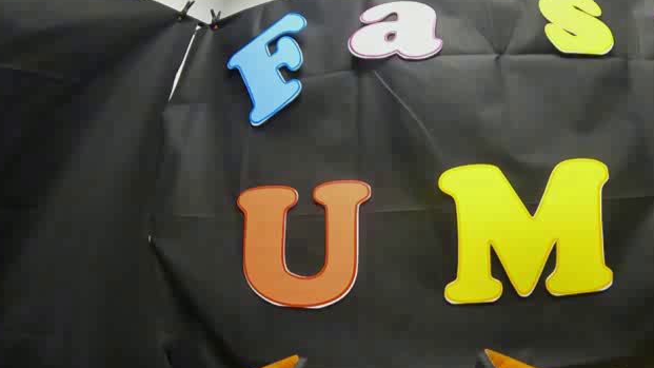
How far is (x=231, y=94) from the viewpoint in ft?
2.725

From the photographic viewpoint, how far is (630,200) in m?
0.426

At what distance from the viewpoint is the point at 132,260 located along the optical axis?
67.1cm

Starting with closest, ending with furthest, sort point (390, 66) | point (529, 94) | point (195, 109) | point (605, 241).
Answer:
point (605, 241) → point (529, 94) → point (390, 66) → point (195, 109)

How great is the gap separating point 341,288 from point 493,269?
0.898 ft

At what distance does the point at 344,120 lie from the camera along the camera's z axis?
684 mm

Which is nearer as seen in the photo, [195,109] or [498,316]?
[498,316]

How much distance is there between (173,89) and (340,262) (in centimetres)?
75.2

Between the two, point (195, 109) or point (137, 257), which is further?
point (195, 109)

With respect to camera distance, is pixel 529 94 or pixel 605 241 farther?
pixel 529 94

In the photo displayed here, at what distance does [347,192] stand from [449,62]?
38.5 cm

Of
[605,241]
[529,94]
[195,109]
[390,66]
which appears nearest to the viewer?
[605,241]

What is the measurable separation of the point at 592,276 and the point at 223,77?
101.4 centimetres

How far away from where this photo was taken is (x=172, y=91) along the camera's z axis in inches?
34.94

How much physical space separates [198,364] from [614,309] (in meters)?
0.898

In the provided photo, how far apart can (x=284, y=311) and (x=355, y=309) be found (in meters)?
0.140

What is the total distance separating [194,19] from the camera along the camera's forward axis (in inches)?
38.29

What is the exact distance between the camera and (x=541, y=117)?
54.1 centimetres

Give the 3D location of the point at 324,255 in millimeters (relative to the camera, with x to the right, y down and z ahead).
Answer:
(-6, 149, 604)

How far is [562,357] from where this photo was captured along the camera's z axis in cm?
40.6

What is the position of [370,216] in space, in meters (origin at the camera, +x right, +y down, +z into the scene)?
(0.077, 0.067, 0.596)

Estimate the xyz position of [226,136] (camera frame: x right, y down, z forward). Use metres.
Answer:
(-0.244, -0.131, 0.778)

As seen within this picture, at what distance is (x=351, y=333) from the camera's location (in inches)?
21.73
